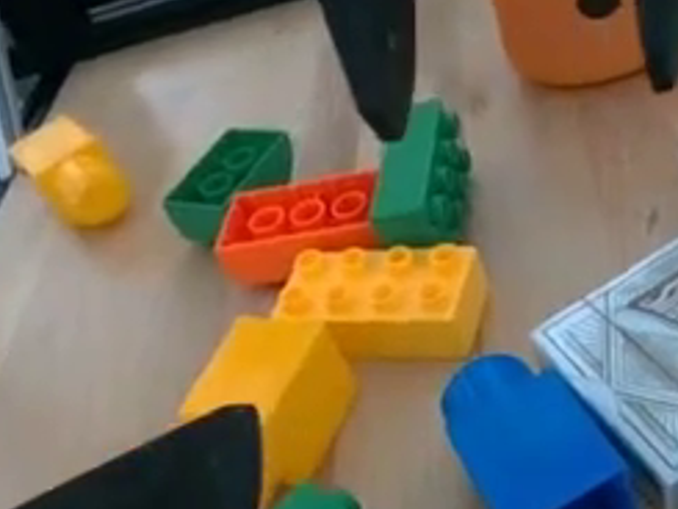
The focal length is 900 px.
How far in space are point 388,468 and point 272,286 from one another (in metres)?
0.10

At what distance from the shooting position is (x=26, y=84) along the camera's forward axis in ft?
1.77

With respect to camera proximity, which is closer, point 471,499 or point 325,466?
point 471,499

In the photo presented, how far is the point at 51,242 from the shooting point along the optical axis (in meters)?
0.42

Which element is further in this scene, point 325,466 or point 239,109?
point 239,109

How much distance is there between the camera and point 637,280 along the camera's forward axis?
0.810ft

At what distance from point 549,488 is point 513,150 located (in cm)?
17.7

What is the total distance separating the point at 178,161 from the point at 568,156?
18.6 cm

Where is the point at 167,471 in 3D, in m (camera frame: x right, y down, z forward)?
(-0.016, 0.020, 0.088)

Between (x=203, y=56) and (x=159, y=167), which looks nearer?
(x=159, y=167)

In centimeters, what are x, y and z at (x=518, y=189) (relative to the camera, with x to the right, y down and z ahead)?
(6.7, -2.4, 32.8)

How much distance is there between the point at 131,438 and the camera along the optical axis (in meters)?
0.31

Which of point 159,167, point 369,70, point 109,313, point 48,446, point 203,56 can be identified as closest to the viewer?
point 369,70

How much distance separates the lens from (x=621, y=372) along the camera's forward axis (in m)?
0.23

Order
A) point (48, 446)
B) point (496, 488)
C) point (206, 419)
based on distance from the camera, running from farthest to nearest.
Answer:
point (48, 446) → point (496, 488) → point (206, 419)

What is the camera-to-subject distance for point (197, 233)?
14.15 inches

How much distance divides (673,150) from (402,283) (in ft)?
0.38

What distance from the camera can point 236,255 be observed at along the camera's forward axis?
0.33m

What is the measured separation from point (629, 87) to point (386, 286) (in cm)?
14.6

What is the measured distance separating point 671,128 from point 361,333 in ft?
0.47

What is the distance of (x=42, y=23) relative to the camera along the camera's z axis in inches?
21.11

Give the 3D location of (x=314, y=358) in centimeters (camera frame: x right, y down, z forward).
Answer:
(-0.6, 3.0, 26.4)

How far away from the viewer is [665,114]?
327 millimetres
